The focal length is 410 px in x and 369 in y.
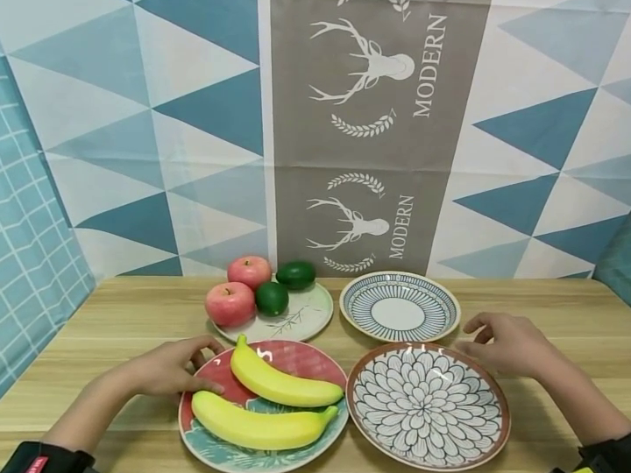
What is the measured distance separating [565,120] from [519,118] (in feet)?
0.244

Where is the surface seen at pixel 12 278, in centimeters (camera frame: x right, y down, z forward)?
(-43.4, 6.8, 60.8)

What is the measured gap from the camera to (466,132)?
64.4 centimetres

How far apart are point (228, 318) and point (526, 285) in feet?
1.883

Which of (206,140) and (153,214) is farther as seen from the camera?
(153,214)

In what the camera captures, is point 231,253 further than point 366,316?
Yes

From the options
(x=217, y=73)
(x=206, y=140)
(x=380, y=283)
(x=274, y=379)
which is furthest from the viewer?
(x=380, y=283)

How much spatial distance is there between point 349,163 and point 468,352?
1.229 ft

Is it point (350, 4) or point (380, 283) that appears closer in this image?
point (350, 4)

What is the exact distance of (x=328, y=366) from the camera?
577 millimetres

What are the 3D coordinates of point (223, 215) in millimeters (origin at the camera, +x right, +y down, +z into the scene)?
(-166, -42, 744)

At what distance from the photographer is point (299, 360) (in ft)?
1.929

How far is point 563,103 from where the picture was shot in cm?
60.3

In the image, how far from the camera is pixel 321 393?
51.6cm

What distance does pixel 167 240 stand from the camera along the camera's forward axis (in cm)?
77.4

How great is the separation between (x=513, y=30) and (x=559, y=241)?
43.8 cm

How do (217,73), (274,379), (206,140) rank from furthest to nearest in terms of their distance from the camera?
(206,140)
(217,73)
(274,379)

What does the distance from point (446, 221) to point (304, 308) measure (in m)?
0.314

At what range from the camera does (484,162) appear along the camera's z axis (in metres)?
0.670

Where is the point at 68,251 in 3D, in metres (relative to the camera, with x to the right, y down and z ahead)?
(-0.424, 0.029, 0.721)

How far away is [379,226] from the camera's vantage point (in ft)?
2.481

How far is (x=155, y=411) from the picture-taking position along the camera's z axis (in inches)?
21.08

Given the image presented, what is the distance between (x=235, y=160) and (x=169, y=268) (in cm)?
29.3
